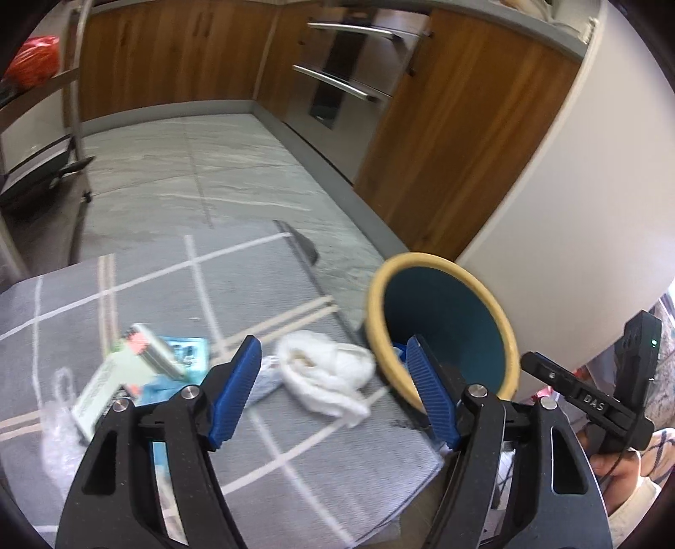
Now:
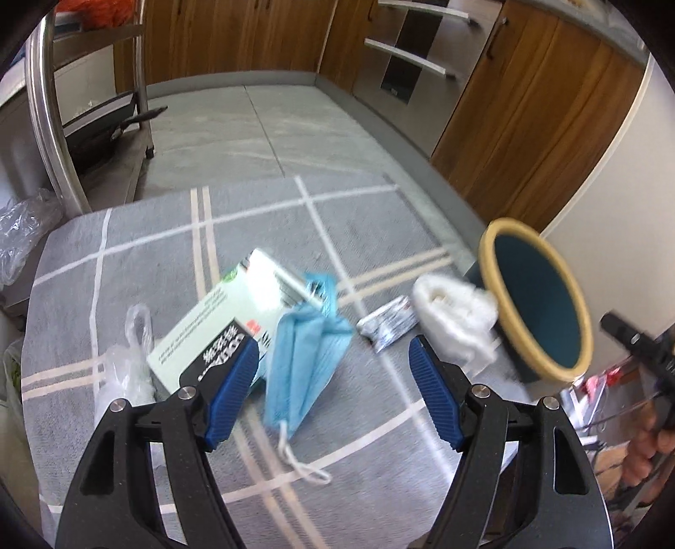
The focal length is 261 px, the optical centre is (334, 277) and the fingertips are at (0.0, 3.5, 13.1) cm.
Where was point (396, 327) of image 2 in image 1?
[263, 386]
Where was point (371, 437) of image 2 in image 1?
[241, 482]
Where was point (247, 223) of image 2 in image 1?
[141, 289]
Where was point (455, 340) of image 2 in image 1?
[314, 400]
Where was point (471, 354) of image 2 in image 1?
[339, 412]
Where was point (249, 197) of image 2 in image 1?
[145, 263]
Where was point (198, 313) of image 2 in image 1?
[100, 377]
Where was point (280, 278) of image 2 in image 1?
[152, 349]
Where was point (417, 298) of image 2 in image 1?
[279, 359]
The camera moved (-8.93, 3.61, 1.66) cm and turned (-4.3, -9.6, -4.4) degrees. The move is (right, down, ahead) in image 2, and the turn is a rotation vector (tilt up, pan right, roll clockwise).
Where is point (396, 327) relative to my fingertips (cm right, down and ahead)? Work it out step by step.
Same point in image 1: (263, 386)
Lens distortion: too large to triangulate
Depth by eye: about 21.6 cm
Right of the camera: about 5.4 cm
Down from the camera: about 4.4 cm
From the fingertips = (right, down, depth) - fingertips = (5.4, 4.4, 21.6) - (0.0, 3.5, 13.1) = (5.4, 0.9, 8.5) cm
Between the fingers? no
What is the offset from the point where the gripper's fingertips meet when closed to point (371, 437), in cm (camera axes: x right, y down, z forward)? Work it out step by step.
Same point in image 1: (241, 482)
Lens distortion: too large to triangulate
Depth by eye: about 16.7 cm
Right of the camera: about 2.8 cm
Down from the camera: about 12.0 cm
From the fingertips = (right, down, depth) - fingertips = (2.8, 12.0, 16.7) - (0.0, 3.5, 13.1) = (2.8, 8.5, 3.6) cm
Between the fingers? no
